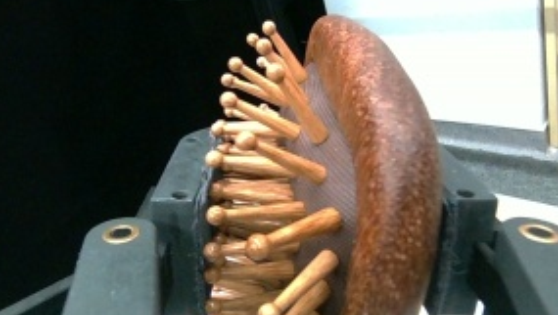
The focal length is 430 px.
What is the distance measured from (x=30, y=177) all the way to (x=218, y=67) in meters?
0.669

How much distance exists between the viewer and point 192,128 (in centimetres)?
143.8

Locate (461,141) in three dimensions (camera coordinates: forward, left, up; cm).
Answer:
(153.0, -64.5, 5.7)

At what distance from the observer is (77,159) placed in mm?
1203

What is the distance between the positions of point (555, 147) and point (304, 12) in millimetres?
912

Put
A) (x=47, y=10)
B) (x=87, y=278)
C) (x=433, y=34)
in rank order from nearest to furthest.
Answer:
(x=87, y=278)
(x=47, y=10)
(x=433, y=34)

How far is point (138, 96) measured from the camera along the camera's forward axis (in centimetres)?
129.0

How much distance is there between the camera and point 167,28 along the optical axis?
1.309 metres

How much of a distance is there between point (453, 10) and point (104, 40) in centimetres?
104.8

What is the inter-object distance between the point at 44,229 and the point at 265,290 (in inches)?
50.42

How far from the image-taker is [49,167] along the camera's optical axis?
1156 millimetres

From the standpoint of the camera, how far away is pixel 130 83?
126.5 centimetres

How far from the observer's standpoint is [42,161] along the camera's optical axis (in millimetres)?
1139

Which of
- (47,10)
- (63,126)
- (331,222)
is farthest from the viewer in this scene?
(63,126)

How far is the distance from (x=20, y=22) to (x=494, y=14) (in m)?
1.297

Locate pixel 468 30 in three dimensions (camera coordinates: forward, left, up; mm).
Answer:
(1303, -582, 392)

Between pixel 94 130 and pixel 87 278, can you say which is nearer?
pixel 87 278

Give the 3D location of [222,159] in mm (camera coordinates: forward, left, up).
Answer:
(97, 13, 0)

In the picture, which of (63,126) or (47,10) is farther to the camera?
(63,126)

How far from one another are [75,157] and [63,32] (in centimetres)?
35.0

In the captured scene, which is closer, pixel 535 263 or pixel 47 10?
pixel 535 263

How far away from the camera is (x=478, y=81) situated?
1.377 meters

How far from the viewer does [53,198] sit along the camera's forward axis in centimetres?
118.1
